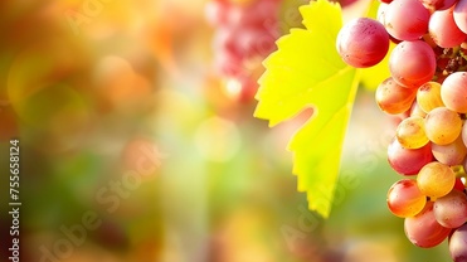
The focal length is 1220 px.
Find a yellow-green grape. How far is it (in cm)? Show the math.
Position in the image: (442, 126)
Endpoints: (424, 131), (461, 120)
Span in the image = sqrt((461 - 424)^2 + (131 - 120)^2) = 39 px
Real span: about 1.3 cm
Distance from the camera = focal length * real span / span in the image = 1220 * 1.3 / 39 = 40.7 cm
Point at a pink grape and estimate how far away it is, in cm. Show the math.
Position in the image: (363, 42)
Endpoints: (336, 48), (388, 37)
Span in the image = sqrt((388 - 336)^2 + (48 - 37)^2) = 53 px
Real span: about 1.9 cm
Distance from the camera = focal length * real span / span in the image = 1220 * 1.9 / 53 = 43.7 cm
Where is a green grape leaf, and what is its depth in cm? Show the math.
Position in the image: (317, 92)
Endpoints: (310, 4), (315, 210)
Span in the image = sqrt((315 - 310)^2 + (210 - 4)^2) = 206 px
Real span: about 8.8 cm
Distance from the camera = focal length * real span / span in the image = 1220 * 8.8 / 206 = 52.1 cm
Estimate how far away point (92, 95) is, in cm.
84.3
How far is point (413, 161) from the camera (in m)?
0.43
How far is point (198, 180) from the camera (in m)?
0.90
